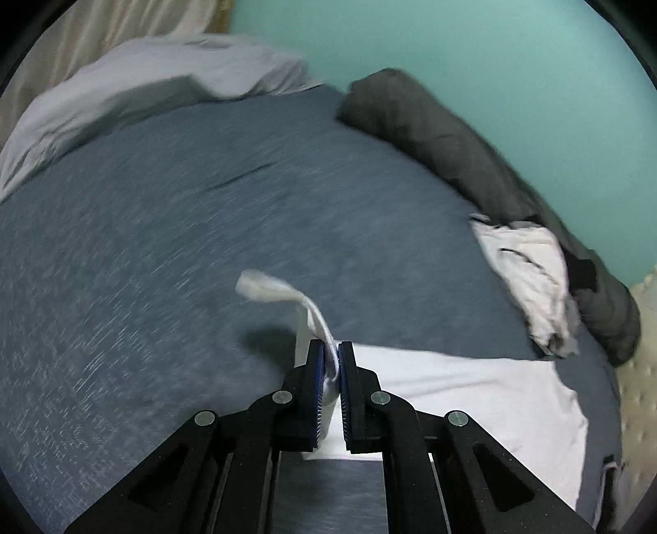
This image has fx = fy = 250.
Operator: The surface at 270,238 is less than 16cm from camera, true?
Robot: No
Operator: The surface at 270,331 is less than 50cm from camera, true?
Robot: Yes
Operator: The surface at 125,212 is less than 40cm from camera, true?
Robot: Yes
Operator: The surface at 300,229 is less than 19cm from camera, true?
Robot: No
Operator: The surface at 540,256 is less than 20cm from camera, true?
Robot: No
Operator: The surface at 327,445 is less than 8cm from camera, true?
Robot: No
